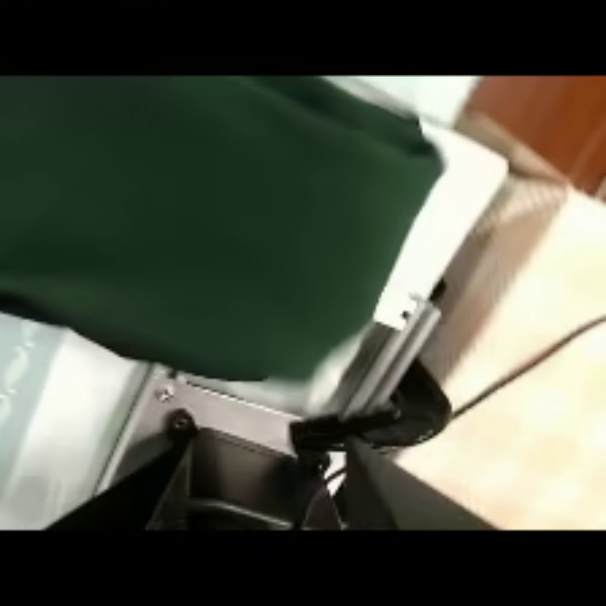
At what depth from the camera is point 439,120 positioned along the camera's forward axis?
15.88 inches

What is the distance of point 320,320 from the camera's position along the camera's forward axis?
16.62 inches

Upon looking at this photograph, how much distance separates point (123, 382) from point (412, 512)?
0.32m

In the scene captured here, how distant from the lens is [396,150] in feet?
1.27

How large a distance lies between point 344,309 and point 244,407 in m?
0.10

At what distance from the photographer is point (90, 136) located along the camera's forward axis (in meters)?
0.35

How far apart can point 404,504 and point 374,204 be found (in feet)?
0.92

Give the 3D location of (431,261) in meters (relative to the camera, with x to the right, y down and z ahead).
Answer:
(0.119, -0.053, 0.437)

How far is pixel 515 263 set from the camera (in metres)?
0.47

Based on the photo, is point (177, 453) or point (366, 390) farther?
point (366, 390)

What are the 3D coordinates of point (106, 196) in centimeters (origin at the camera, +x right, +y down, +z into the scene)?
(-9.2, -8.3, 36.4)

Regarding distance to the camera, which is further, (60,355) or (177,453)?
(60,355)

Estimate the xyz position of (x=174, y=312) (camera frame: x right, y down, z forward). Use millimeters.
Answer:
(-57, -16, 399)

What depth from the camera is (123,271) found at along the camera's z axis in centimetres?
38.0

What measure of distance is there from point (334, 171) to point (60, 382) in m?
0.23

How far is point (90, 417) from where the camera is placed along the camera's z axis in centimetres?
44.0

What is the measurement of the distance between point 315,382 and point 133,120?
22.2 centimetres

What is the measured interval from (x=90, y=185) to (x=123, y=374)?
0.14 meters

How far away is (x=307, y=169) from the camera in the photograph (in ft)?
1.24

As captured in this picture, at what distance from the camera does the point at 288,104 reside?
0.36m

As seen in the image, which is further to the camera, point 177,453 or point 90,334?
point 90,334
